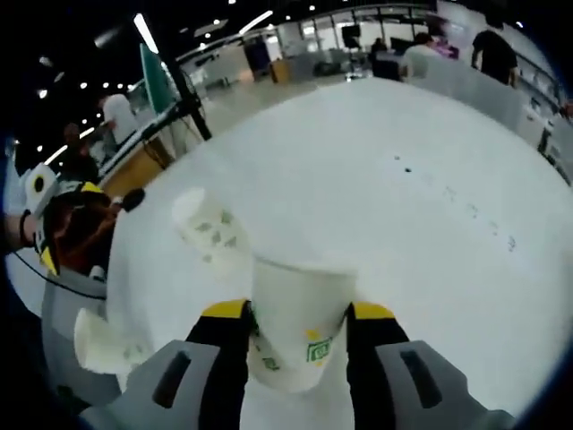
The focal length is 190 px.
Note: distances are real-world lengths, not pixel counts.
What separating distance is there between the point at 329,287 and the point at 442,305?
0.459 feet

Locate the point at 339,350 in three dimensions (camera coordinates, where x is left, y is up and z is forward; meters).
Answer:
(-0.037, -0.114, 0.131)

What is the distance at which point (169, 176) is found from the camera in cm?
43.1

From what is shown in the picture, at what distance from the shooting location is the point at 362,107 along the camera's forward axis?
1.415 feet

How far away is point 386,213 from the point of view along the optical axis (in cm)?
20.9

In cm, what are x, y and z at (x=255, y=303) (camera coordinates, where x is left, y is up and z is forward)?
(2.2, -4.6, 9.4)

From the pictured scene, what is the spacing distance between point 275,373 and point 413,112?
572mm

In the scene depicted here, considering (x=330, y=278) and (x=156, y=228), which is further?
(x=156, y=228)

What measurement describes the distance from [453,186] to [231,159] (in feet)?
1.365

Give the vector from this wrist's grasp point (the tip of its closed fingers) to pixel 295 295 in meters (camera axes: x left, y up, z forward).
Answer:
(0.012, 0.019, -0.044)

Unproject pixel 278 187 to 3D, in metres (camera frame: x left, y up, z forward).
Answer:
(0.026, 0.045, 0.280)

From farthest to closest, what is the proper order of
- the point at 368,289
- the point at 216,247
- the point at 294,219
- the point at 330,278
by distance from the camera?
the point at 294,219 → the point at 216,247 → the point at 368,289 → the point at 330,278

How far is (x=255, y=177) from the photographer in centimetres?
31.1

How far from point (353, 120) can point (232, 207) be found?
32.5 cm

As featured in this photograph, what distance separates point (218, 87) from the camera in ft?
13.359

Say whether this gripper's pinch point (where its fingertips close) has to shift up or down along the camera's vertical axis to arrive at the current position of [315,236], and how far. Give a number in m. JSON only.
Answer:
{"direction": "up", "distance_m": 0.034}

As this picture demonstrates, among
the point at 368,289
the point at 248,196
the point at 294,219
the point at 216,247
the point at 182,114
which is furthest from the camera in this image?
the point at 182,114

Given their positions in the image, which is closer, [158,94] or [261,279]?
[261,279]

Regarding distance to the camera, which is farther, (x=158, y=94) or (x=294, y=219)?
(x=158, y=94)

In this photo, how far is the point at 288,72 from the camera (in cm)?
356.3

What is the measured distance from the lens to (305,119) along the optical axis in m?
0.430

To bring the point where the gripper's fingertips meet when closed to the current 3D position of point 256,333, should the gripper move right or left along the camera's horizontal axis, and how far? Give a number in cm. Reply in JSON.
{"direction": "left", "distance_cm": 3.4}

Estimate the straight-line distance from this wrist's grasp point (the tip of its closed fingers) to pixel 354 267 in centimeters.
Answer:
6.9

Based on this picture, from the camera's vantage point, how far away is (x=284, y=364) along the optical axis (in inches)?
3.40

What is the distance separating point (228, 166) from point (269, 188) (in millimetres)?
141

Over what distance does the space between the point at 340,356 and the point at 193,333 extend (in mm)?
124

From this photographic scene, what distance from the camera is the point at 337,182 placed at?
0.260 metres
